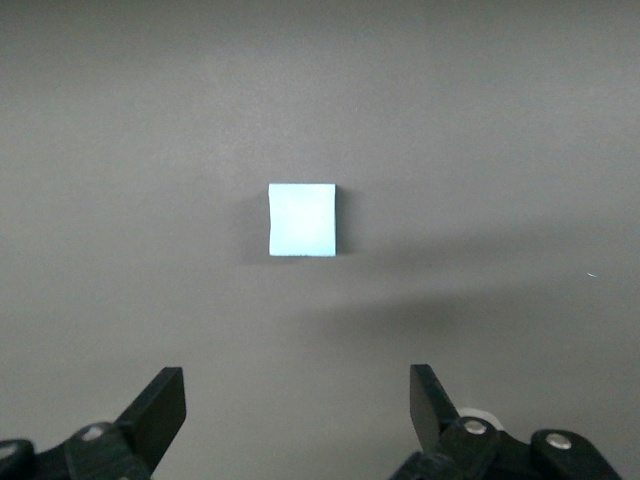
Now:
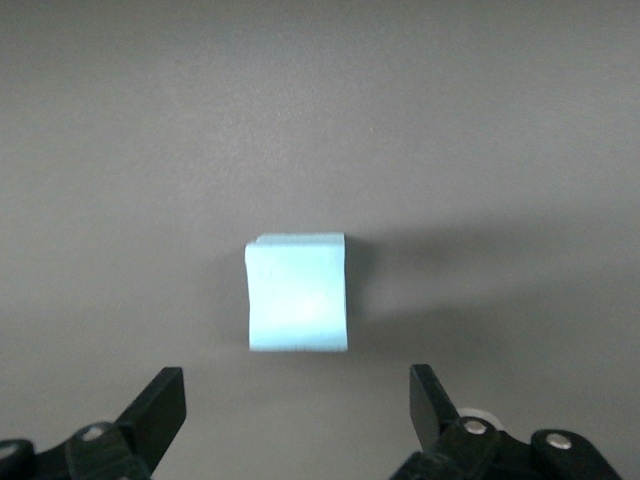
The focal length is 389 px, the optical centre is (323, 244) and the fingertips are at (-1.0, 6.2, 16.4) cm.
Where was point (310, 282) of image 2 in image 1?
[311, 210]
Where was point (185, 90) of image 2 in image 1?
[224, 77]
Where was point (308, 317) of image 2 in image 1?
[309, 235]
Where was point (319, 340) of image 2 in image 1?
[316, 250]
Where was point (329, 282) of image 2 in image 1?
[324, 210]
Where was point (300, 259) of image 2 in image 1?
[305, 195]
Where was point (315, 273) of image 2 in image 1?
[315, 206]
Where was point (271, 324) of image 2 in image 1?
[284, 240]
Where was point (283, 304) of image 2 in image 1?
[293, 225]
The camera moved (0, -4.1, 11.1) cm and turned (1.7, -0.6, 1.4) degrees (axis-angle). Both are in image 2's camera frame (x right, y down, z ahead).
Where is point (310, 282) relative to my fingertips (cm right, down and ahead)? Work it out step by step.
Same point in image 1: (311, 210)
Lens distortion: small
Corrected for the turn = (311, 210) rotated by (-1.7, 0.6, -1.4) degrees = (314, 222)
Disparity in y = 222 - 282 = -60 px
Pixels from centre = 222 - 244 = -22 px
Depth = (focal length * move down - pixels from centre * move ahead) / disparity = (389 * (-4.1) - (-22) * 11.1) / (-60) = (-1594.9 - (-244.2)) / (-60) = -1350.7 / (-60) = 22.5 cm
Right of the camera = (x - centre x) * depth / focal length = (310 - 323) * 22.5 / 389 = -0.8 cm
Down from the camera = (y - centre y) * depth / focal length = (282 - 244) * 22.5 / 389 = 2.2 cm
Offset = (right, down, depth) - fingertips = (-0.8, 2.2, 22.5) - (-1.0, 6.2, 16.4) = (0.2, -4.0, 6.1) cm
Between the fingers? no
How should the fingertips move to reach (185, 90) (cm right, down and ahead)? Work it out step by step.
Same point in image 1: (224, 77)
Lens distortion: small
Corrected for the turn = (224, 77) rotated by (-1.7, 0.6, -1.4) degrees = (226, 93)
Disparity in x = 226 - 185 = 41 px
Pixels from centre = 226 - 323 = -97 px
Depth = (focal length * move right - pixels from centre * move ahead) / disparity = (389 * 0 - (-97) * 11.1) / 41 = (0 - (-1076.7)) / 41 = 1076.7 / 41 = 26.3 cm
Right of the camera = (x - centre x) * depth / focal length = (185 - 323) * 26.3 / 389 = -9.3 cm
Down from the camera = (y - centre y) * depth / focal length = (90 - 244) * 26.3 / 389 = -10.4 cm
Offset = (right, down, depth) - fingertips = (-9.3, -10.4, 26.3) - (-1.0, 6.2, 16.4) = (-8.3, -16.6, 9.9) cm
Between the fingers? no
